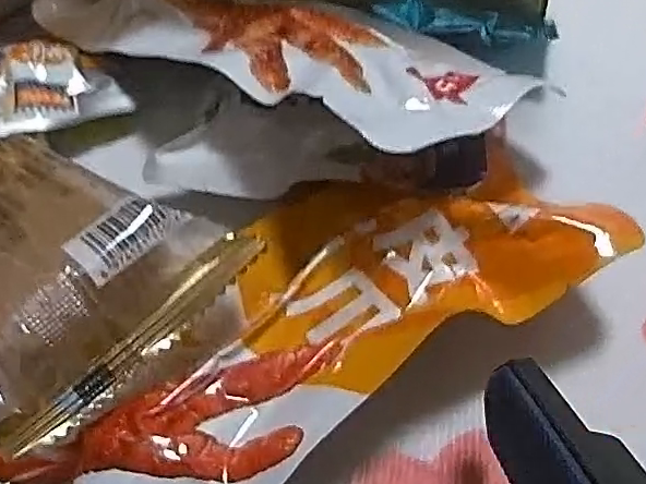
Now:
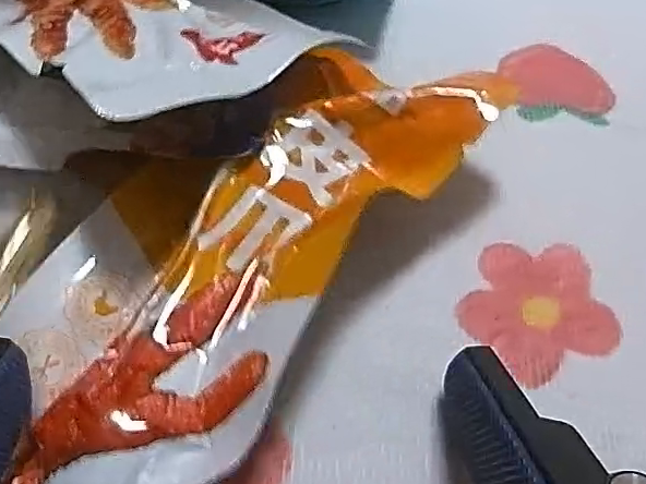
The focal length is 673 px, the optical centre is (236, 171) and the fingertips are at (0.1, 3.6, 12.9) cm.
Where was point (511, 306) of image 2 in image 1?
out of view
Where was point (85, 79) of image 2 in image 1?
[342, 110]
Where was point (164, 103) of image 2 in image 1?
[421, 138]
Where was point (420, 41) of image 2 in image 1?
[578, 86]
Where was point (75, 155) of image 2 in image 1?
[298, 184]
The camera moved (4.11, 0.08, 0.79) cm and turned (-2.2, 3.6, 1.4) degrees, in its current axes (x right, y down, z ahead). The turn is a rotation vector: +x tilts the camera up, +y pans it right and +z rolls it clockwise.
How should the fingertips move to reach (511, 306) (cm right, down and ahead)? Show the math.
Match in image 1: out of view, so can't triangulate
Estimated depth ≈ 13.0 cm
Right of the camera ≈ 5.7 cm
Down from the camera ≈ 2.8 cm
From the fingertips = (right, down, depth) - fingertips = (5.7, 2.8, 13.0) - (0.1, 3.6, 12.9) = (5.6, -0.8, 0.1) cm
Between the fingers? no
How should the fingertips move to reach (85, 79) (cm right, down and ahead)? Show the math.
Match in image 1: (342, 110)
Lens distortion: small
With the camera's turn undone = (342, 110) rotated by (2.2, -3.6, -1.4) degrees = (298, 82)
Disparity in x = 298 - 85 = 213 px
Pixels from centre = 298 - 236 = 62 px
Depth = (focal length * move right - pixels from centre * move ahead) / disparity = (673 * 4.11 - 62 * 0.79) / 213 = (2766.03 - 48.98) / 213 = 2717.05 / 213 = 12.8 cm
Right of the camera = (x - centre x) * depth / focal length = (85 - 236) * 12.8 / 673 = -2.9 cm
Down from the camera = (y - centre y) * depth / focal length = (79 - 171) * 12.8 / 673 = -1.7 cm
From the fingertips = (right, down, depth) - fingertips = (-2.9, -1.7, 12.8) - (0.1, 3.6, 12.9) = (-3.0, -5.3, -0.1) cm
Between the fingers? no
